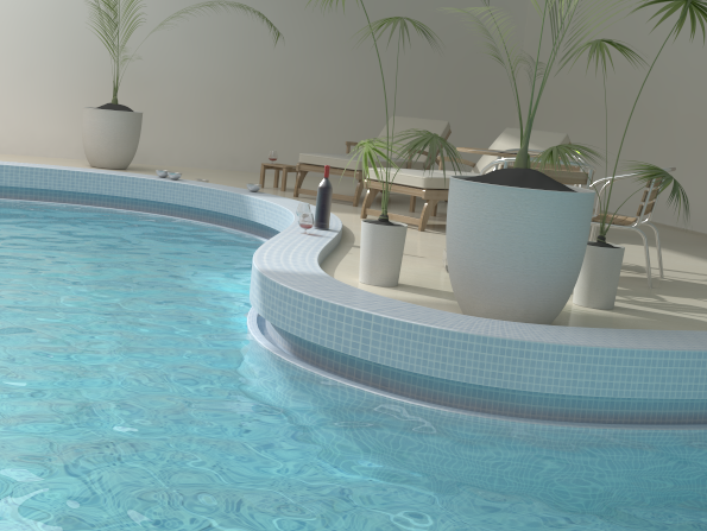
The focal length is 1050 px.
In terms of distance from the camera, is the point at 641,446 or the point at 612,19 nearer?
the point at 641,446

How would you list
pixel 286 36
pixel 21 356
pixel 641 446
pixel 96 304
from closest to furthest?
pixel 641 446, pixel 21 356, pixel 96 304, pixel 286 36

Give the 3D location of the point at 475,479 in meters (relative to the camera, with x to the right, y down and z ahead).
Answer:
(0.40, 0.70, 3.56)

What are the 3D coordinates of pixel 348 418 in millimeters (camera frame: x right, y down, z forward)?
(-21, 584, 4071)

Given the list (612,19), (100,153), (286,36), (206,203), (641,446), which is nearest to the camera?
(641,446)

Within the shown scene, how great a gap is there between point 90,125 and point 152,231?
2.98m

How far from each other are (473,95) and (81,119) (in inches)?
199

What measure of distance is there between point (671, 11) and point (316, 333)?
2.69 metres

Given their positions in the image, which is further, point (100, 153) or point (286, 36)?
point (286, 36)

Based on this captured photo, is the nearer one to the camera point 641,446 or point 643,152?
point 641,446

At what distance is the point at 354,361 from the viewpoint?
465 centimetres

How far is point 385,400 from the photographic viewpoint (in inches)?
172

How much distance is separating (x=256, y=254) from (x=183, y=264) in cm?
163

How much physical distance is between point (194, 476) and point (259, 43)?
396 inches

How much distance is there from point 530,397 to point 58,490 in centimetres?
204

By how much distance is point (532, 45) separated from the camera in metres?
13.7

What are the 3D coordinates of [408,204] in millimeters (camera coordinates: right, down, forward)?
(543, -609, 10578)

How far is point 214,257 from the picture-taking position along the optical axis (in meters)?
7.65

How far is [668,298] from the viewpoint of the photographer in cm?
619

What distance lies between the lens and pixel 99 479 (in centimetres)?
317

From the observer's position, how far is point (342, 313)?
4.54 m

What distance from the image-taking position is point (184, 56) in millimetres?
12448

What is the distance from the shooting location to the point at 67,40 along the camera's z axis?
1196 cm
